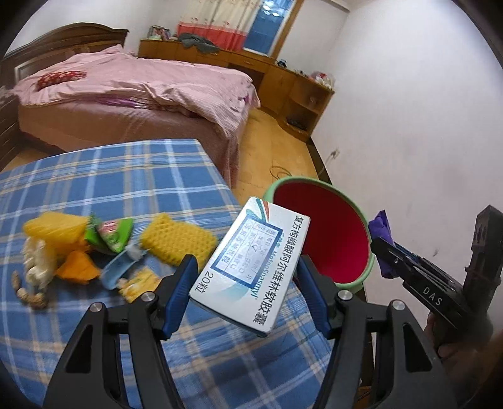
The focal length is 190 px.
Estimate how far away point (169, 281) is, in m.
0.09
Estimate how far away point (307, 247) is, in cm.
48.9
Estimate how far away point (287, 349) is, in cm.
16.9
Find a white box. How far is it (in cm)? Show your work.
Position in the image: (250, 271)
Endpoints: (217, 246), (291, 279)
Size in the image = √((291 − 217)² + (279 − 246)²) = 81 px
Real size ≈ 4.7 cm
Depth = focal length × real size / size in the image = 190 × 4.7 / 81 = 11.0 cm
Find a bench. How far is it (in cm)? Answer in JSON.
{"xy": [126, 176], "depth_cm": 26.5}
